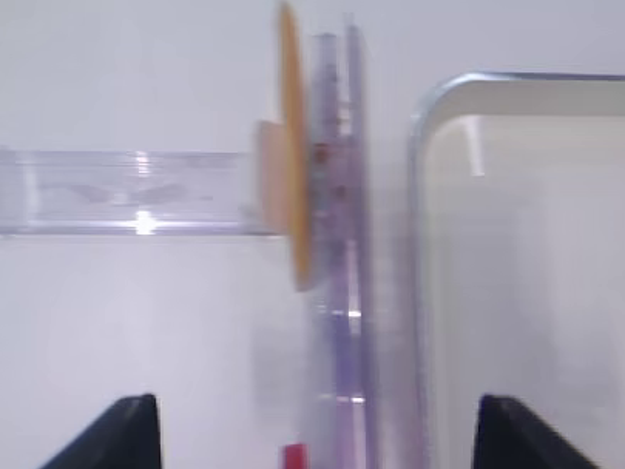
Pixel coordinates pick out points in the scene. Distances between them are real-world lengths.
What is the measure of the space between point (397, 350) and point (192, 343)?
0.09 m

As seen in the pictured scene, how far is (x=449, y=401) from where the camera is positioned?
315 millimetres

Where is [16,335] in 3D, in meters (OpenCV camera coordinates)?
(-0.123, 0.042, 0.315)

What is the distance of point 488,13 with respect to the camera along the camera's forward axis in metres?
0.33

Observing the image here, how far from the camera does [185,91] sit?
323 mm

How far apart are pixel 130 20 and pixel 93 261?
104 mm

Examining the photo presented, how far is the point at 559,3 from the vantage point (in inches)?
12.91

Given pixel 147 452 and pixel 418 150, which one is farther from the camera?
pixel 418 150

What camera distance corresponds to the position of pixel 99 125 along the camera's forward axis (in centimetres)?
32.2

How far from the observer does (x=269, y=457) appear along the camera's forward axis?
0.31m

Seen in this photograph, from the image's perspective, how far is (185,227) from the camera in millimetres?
319

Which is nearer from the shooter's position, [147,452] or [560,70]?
[147,452]

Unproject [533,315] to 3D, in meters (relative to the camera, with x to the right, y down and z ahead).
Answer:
(0.093, 0.034, 0.319)

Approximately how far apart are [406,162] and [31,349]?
175 mm

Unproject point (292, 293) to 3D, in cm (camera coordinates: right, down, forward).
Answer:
(-0.8, 2.5, 31.7)

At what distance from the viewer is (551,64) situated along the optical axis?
0.33 meters

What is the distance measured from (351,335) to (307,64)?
11.7 cm

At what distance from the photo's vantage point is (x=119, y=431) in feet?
0.33

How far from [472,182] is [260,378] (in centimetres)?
12.3

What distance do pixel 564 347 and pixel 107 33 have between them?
23.5cm

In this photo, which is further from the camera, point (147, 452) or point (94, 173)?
point (94, 173)
